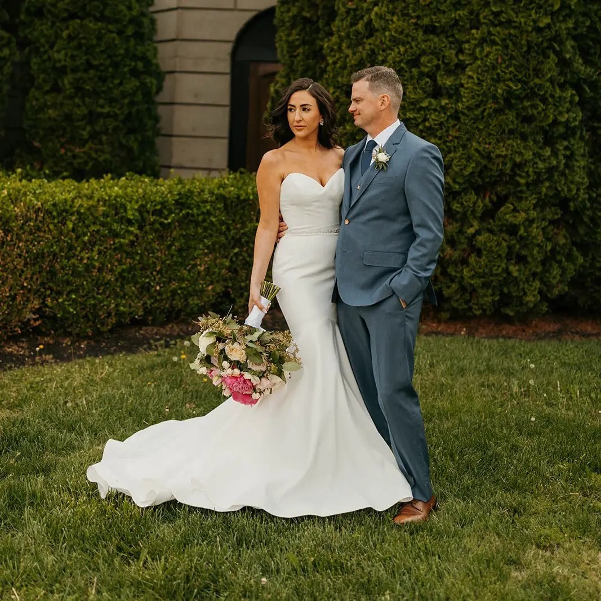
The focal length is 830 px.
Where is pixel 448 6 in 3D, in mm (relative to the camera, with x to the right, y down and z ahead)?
(1362, -2714, 7703)

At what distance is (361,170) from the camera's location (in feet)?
14.0

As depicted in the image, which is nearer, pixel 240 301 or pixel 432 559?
pixel 432 559

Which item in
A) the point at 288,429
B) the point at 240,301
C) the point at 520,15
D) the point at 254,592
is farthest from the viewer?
the point at 240,301

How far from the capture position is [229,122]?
1238cm

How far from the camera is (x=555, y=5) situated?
7.55 meters

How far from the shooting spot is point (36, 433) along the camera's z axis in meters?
5.39

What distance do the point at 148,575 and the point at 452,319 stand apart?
5.83 metres

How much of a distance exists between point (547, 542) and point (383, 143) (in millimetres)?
2081

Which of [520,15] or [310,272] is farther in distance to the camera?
[520,15]

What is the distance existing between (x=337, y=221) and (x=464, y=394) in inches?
90.7

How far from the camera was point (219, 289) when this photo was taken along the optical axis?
28.9 ft

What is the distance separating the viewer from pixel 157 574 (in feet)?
11.7

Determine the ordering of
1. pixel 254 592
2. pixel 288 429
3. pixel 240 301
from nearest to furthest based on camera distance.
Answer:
1. pixel 254 592
2. pixel 288 429
3. pixel 240 301

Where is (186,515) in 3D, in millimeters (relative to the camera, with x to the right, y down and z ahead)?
(-572, 1082, 4195)

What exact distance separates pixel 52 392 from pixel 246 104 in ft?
23.7

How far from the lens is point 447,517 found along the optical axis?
420cm

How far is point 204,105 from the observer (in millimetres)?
12320

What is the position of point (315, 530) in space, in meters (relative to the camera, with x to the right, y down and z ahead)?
(0.07, 1.11, 4.04)

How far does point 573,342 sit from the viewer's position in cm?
801

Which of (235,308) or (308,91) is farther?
(235,308)

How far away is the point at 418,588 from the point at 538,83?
5473mm

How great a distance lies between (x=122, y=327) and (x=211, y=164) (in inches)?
177
